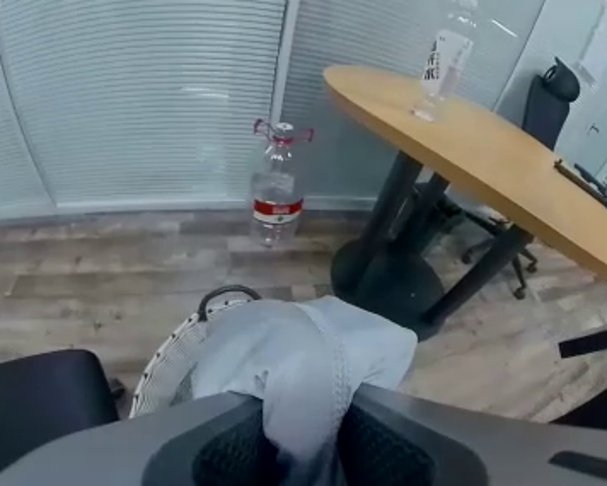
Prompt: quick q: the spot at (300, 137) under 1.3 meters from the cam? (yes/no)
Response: yes

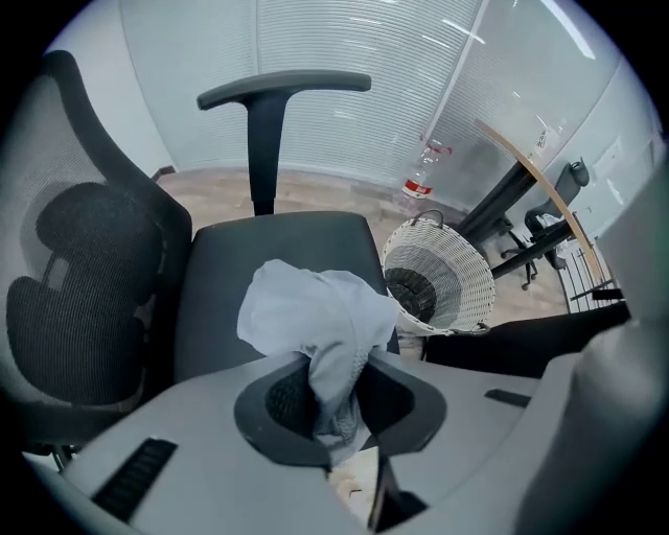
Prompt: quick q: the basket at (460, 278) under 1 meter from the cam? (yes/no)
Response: yes

